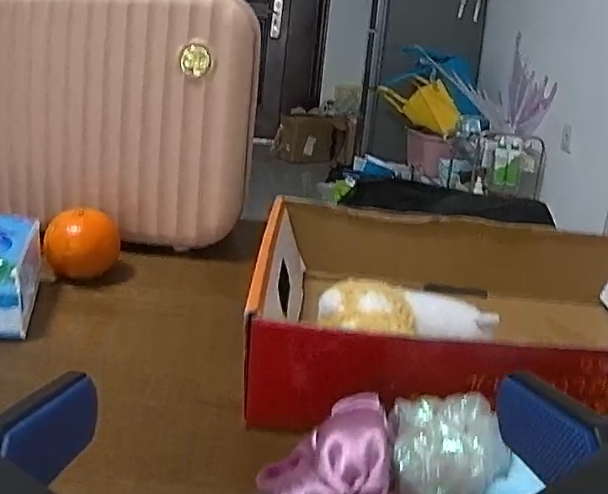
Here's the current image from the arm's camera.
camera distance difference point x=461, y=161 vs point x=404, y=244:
1720 mm
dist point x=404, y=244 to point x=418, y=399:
246 mm
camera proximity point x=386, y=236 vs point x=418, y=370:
Point x=418, y=370
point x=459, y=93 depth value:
2533 mm
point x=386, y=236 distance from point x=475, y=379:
226 mm
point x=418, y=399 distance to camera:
296 mm
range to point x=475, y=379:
315 mm
